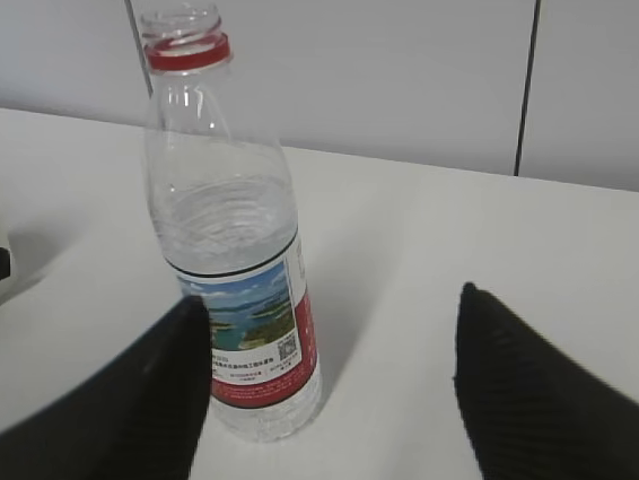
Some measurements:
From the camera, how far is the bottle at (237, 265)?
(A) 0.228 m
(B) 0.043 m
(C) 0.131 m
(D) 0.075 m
(A) 0.228 m
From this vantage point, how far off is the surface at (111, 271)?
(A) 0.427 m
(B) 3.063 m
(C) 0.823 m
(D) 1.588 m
(A) 0.427 m
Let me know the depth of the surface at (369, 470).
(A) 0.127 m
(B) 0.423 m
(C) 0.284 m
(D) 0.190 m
(C) 0.284 m
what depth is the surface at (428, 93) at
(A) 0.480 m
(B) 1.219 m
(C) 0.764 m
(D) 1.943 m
(A) 0.480 m
